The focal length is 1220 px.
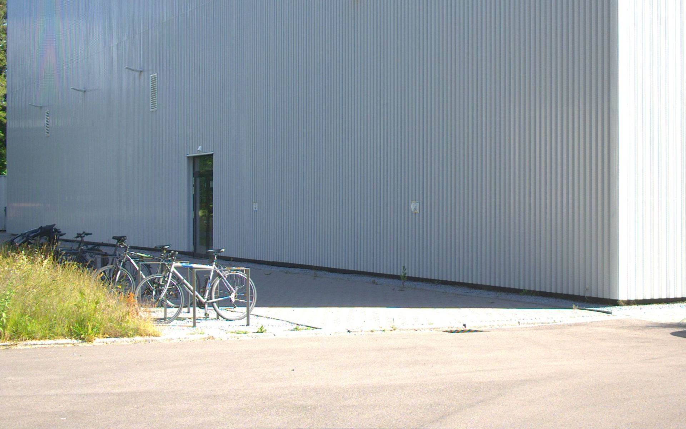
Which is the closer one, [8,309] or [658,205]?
[8,309]

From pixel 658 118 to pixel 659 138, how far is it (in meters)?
0.31

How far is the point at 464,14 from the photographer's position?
2233 centimetres

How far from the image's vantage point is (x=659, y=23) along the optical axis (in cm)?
1830

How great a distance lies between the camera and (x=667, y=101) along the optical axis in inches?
724

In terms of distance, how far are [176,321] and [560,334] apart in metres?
5.06

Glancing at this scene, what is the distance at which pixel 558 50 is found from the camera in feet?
64.6

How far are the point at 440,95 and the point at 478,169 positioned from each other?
78.9 inches

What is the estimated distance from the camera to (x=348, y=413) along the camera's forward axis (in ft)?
28.8

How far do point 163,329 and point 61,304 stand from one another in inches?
48.4

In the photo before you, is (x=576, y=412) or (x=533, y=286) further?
(x=533, y=286)

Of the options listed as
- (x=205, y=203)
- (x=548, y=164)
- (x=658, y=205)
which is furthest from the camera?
(x=205, y=203)

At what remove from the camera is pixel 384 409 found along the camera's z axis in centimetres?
899

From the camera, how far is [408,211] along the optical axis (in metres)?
24.4

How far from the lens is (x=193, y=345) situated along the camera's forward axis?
13860mm

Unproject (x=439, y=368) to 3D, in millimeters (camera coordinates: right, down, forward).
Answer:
(932, 1484, 11581)

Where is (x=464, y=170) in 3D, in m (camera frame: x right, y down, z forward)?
(2.26, -0.72, 22.37)

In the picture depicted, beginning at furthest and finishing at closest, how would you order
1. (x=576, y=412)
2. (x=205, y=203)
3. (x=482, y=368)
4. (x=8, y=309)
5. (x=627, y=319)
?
(x=205, y=203), (x=627, y=319), (x=8, y=309), (x=482, y=368), (x=576, y=412)

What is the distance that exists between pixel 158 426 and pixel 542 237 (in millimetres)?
12753

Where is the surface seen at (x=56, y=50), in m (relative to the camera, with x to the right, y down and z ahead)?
(-12.63, -7.06, 54.47)

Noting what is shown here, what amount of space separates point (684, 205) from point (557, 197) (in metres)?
2.10

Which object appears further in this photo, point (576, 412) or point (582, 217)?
point (582, 217)

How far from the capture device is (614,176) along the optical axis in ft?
60.3
